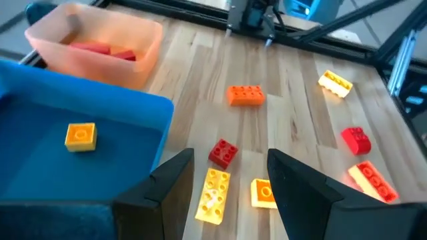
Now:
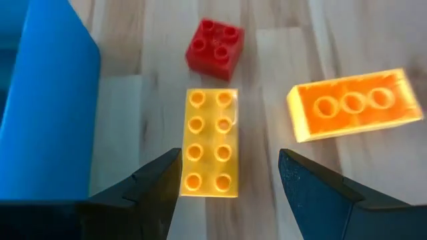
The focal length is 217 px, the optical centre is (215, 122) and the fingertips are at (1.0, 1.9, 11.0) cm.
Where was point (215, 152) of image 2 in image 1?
[216, 198]
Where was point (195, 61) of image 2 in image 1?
[214, 156]
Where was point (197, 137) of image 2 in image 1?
[209, 189]
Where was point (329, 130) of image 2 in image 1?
[266, 202]
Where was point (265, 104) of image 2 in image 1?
[240, 184]
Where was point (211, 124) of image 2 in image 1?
[217, 185]
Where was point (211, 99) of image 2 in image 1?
[219, 175]
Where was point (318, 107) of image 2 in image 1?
[262, 190]
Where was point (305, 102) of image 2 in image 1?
[258, 187]
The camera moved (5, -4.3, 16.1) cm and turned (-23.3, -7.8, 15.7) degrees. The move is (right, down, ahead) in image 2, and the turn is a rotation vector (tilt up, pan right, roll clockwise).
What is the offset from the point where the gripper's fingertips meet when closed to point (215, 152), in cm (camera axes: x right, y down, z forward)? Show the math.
Same point in image 1: (216, 198)
Lens distortion: small
Without the rotation = (216, 198) rotated by (23.3, 7.8, -15.7) degrees = (253, 101)
Parallax in y = 101 − 152 = -51 px
Pixels from centre = 101 − 122 = -21 px
Depth = (focal length × move down − pixels from centre × move ahead) / parallax = (217 × (-4.3) − (-21) × 16.1) / (-51) = (-933.1 − (-338.1)) / (-51) = -595 / (-51) = 11.7 cm
Right of the camera = (x − centre x) × depth / focal length = (215 − 215) × 11.7 / 217 = 0.0 cm
Down from the camera = (y − centre y) × depth / focal length = (152 − 122) × 11.7 / 217 = 1.6 cm
From the fingertips = (right, down, depth) − fingertips = (0.0, 1.6, 11.7) − (1.0, 1.9, 11.0) = (-1.0, -0.3, 0.7) cm
Between the fingers? maybe
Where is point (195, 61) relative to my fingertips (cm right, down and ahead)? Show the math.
Same point in image 1: (214, 156)
Lens distortion: small
Without the rotation = (214, 156) rotated by (23.3, 7.8, -15.7) degrees = (241, 62)
Parallax in x = 241 − 195 = 46 px
Pixels from centre = 241 − 215 = 26 px
Depth = (focal length × move right − pixels from centre × move ahead) / parallax = (217 × 5 − 26 × 16.1) / 46 = (1085 − 418.6) / 46 = 666.4 / 46 = 14.5 cm
Right of the camera = (x − centre x) × depth / focal length = (195 − 215) × 14.5 / 217 = -1.3 cm
Down from the camera = (y − centre y) × depth / focal length = (61 − 122) × 14.5 / 217 = -4.1 cm
From the fingertips = (right, down, depth) − fingertips = (-1.3, -4.1, 14.5) − (1.0, 1.9, 11.0) = (-2.3, -6.0, 3.5) cm
Between the fingers? no
